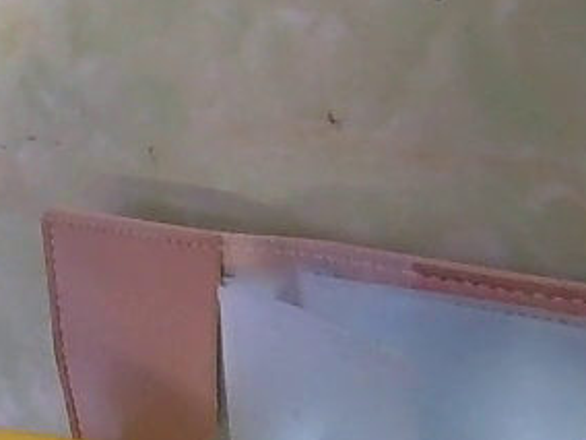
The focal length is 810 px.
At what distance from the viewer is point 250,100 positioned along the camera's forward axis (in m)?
0.16

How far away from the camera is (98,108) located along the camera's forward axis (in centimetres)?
19.8

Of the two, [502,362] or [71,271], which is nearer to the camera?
[502,362]

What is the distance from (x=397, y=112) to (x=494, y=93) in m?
0.02

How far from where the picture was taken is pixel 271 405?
0.16m

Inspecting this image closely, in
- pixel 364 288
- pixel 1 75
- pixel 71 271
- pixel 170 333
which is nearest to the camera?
pixel 364 288

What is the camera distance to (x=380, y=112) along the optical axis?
0.14 m

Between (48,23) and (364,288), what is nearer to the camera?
(364,288)

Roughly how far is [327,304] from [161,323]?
47mm

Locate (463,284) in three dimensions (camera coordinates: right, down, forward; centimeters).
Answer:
(2.8, 1.0, 13.1)

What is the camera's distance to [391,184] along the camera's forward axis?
141 mm

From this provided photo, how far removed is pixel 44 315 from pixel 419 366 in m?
0.12

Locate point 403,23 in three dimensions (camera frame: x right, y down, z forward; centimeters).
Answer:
(1.9, -3.4, 13.6)

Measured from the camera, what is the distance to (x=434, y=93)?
13.4 cm

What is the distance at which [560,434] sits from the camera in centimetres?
12.0

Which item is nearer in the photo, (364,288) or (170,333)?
(364,288)

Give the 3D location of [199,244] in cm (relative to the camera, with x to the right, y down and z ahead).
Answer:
(-1.9, 0.5, 16.9)

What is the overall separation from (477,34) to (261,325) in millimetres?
70

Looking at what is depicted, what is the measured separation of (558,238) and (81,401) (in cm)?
13.1

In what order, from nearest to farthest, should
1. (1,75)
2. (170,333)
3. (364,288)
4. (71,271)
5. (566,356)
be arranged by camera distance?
(566,356) → (364,288) → (170,333) → (71,271) → (1,75)

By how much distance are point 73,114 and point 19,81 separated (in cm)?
2.7

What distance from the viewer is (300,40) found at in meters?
0.15

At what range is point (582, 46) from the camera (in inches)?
4.54
